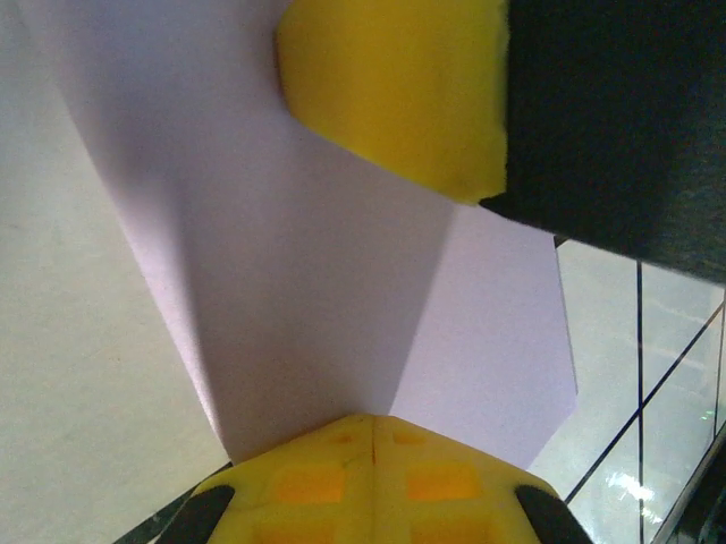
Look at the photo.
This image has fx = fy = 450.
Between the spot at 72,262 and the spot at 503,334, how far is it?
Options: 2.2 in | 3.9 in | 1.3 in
3.9 in

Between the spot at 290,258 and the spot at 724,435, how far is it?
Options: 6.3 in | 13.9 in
13.9 in

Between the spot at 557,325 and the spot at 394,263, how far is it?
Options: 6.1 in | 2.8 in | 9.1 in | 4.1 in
2.8 in

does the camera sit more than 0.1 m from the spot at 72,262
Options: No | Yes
No

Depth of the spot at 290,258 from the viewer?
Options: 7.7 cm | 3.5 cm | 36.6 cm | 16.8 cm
7.7 cm

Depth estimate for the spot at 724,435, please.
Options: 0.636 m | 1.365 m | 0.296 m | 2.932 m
0.296 m

